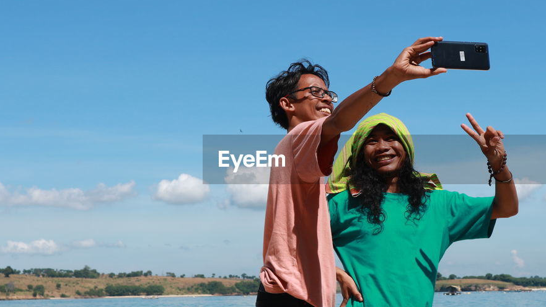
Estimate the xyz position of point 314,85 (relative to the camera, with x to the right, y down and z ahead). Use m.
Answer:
(0.15, -0.25, 2.56)

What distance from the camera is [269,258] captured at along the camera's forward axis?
88.3 inches

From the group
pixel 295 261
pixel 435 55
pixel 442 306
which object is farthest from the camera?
pixel 442 306

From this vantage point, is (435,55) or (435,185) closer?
(435,55)

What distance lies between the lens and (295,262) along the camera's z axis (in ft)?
7.26

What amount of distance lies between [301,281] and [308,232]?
0.16 meters

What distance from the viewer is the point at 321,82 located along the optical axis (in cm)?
259

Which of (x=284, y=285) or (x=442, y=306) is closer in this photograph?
(x=284, y=285)

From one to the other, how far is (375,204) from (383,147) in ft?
0.78

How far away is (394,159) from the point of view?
2729mm

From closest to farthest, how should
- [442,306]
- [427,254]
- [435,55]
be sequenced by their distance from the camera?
[435,55] < [427,254] < [442,306]

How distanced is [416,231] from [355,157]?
0.40 m

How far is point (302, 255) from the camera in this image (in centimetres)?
222

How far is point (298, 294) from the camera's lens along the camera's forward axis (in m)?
2.17

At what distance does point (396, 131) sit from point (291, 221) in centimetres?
71

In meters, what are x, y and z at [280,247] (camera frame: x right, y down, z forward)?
(0.02, 0.30, 2.21)

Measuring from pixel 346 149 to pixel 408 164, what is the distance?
28cm

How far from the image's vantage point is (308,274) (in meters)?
2.21

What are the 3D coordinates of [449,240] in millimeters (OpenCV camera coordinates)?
(699, 348, 2740)

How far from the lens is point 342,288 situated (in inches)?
104

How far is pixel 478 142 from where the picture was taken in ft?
8.23

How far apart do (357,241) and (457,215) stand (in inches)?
16.9

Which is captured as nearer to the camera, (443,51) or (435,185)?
(443,51)
